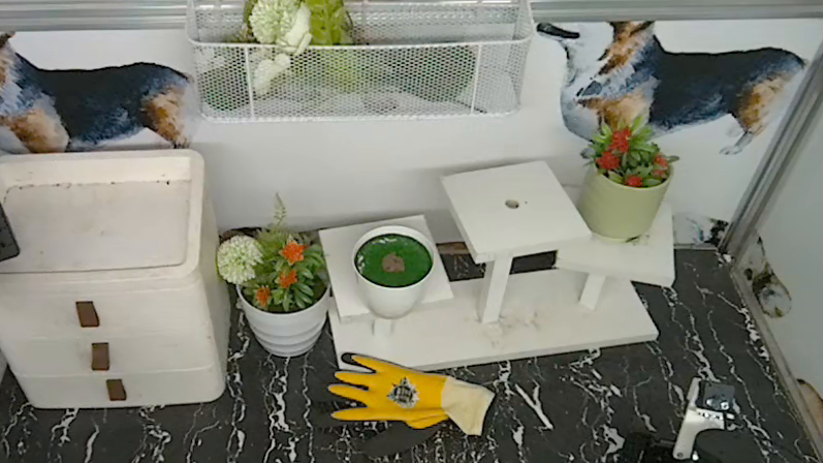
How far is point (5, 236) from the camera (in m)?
0.847
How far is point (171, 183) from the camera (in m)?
0.993
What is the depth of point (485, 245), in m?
0.935
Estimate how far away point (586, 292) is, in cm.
113.1
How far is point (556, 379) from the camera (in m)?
1.087
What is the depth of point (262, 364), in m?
1.104
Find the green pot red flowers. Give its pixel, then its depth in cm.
(626, 176), 97.2 cm
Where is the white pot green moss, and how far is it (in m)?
(394, 264), 0.911 m
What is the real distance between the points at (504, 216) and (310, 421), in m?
0.370
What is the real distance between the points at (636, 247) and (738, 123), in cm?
27.3
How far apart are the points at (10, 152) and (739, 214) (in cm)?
111.4
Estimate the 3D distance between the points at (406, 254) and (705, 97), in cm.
51.4
